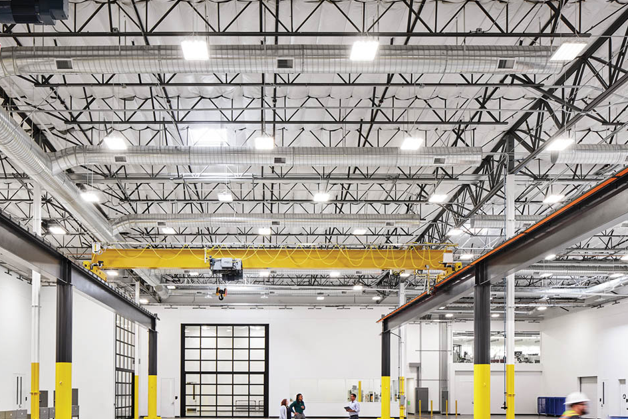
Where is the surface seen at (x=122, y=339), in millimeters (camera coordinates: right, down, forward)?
(-12402, 8396, 51487)

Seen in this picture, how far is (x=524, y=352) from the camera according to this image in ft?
203

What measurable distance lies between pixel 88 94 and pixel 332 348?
37004 mm

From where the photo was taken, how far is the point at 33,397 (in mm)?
25836

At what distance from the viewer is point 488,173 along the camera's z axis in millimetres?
27621

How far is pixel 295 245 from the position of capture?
129ft

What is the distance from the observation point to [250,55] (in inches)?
629

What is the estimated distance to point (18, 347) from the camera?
4516 cm

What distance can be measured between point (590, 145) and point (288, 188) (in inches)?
505

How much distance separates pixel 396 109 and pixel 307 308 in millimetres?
33569

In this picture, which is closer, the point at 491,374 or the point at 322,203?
the point at 322,203

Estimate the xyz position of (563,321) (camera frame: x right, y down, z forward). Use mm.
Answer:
(18160, 8138, 60026)

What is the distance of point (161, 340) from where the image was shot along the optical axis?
179 ft

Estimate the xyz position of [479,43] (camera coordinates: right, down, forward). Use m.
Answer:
(3.83, -3.86, 18.71)

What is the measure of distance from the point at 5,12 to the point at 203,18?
8176 millimetres

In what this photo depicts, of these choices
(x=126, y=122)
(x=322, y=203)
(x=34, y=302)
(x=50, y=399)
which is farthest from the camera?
(x=50, y=399)

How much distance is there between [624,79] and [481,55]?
378 centimetres

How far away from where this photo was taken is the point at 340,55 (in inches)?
630

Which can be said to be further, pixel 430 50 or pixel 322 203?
pixel 322 203

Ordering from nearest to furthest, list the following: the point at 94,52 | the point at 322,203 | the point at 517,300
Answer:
the point at 94,52, the point at 322,203, the point at 517,300

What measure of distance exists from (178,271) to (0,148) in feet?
99.5

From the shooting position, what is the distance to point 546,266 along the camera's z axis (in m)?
40.3
